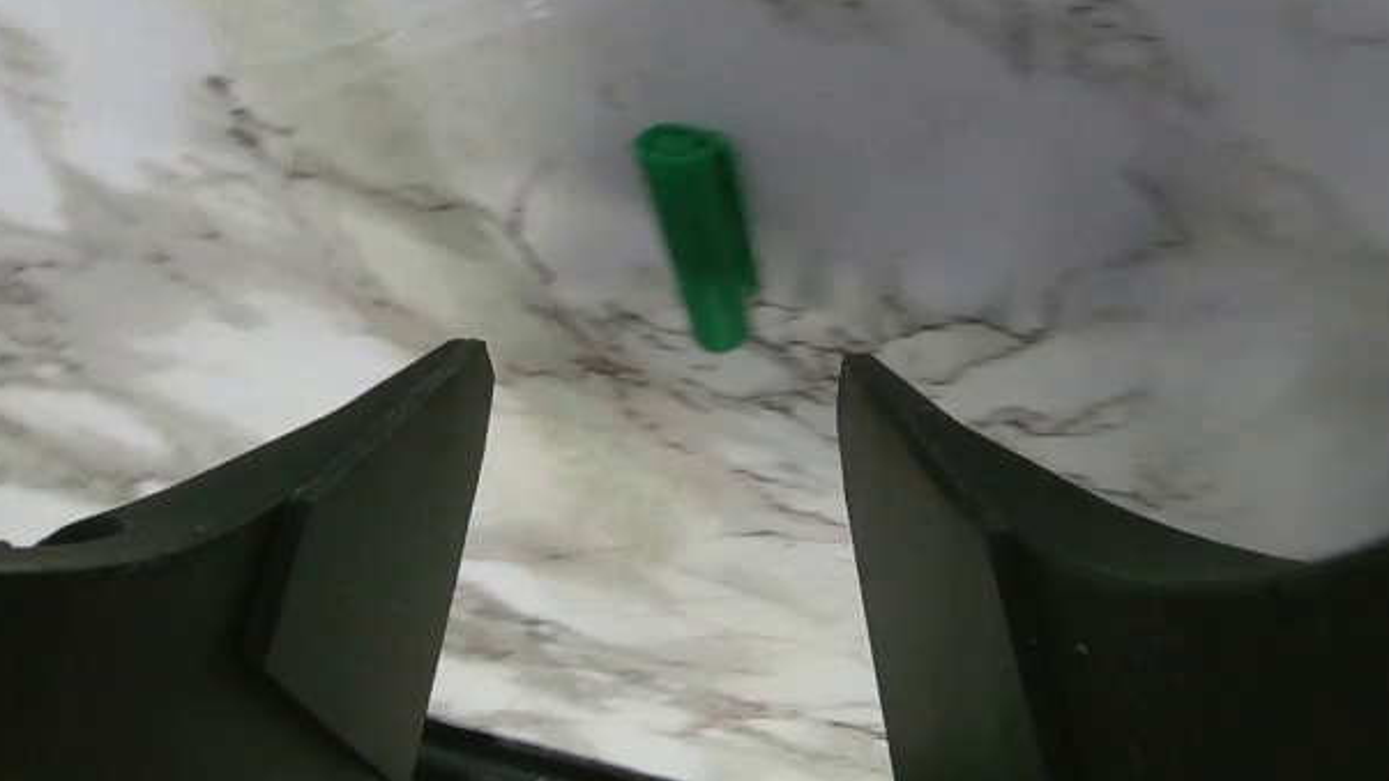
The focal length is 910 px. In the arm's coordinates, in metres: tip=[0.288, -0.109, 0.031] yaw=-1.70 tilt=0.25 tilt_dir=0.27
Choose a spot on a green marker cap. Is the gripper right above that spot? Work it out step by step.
Green marker cap: pixel (689, 167)
Going straight down, the gripper lands at: (668, 296)
Error right in the picture ≈ 0.005 m
Error up in the picture ≈ 0.034 m
Picture right, in the arm's axes = (cos(yaw), sin(yaw)) = (cos(-1.70), sin(-1.70)) = (-0.129, -0.992)
Picture up, in the arm's axes = (-sin(yaw), cos(yaw)) = (0.992, -0.129)
Move = error right · picture right + error up · picture up = 0.005 · (-0.129, -0.992) + 0.034 · (0.992, -0.129) = (0.033, -0.009) m
Goal = tip + move = (0.288, -0.109) + (0.033, -0.009) = (0.321, -0.118) m
Distance to move = √(0.033² + (-0.009)²) = 0.034 m
Lined up (within 0.02 m)? 0.034 ≥ 0.02, so no
